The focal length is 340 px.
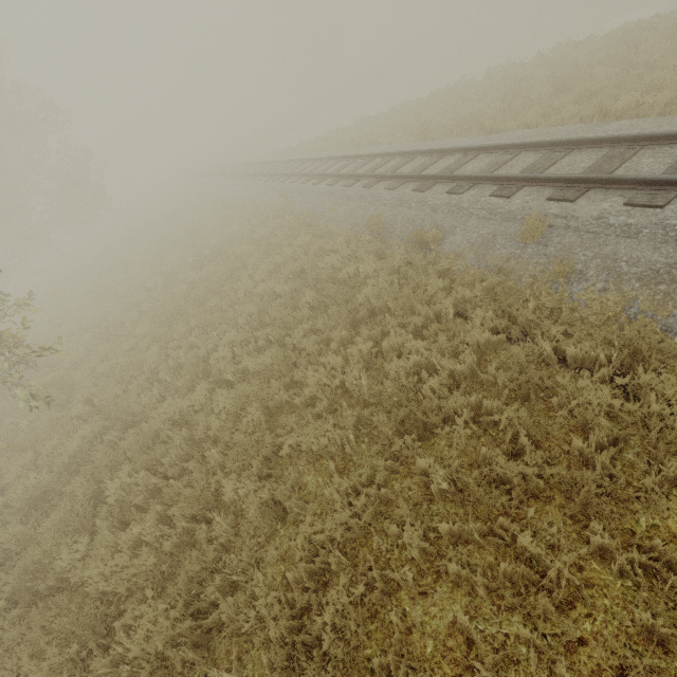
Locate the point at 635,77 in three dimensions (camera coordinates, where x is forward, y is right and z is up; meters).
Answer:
(8.95, 7.85, 6.90)

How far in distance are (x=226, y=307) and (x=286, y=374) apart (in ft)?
13.0

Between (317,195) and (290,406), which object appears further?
(317,195)

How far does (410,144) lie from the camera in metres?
13.0

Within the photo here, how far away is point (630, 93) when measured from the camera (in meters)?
8.54

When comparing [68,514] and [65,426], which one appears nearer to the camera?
[68,514]

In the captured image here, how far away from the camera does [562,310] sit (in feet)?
15.9

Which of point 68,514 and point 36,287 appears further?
point 36,287

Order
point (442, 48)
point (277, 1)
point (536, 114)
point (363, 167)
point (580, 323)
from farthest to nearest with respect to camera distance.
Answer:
1. point (277, 1)
2. point (442, 48)
3. point (363, 167)
4. point (536, 114)
5. point (580, 323)

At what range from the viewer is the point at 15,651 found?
414 centimetres

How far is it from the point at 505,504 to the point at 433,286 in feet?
12.7

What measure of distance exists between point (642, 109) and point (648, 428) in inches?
361

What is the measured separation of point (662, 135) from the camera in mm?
5852

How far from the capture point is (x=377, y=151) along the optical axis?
13.7m

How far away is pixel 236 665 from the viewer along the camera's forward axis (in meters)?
3.34

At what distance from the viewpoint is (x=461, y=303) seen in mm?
5879

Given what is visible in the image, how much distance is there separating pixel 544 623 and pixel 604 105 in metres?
10.5

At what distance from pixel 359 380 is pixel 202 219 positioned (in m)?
17.1

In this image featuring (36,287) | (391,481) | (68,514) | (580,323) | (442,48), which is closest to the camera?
(391,481)

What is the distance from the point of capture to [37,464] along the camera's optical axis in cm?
716

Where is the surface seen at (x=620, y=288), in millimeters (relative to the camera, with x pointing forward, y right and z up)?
(4406, 3670, 654)

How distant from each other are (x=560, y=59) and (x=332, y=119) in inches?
1027

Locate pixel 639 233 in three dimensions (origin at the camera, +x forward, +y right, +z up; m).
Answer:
(4.79, 4.26, 1.49)
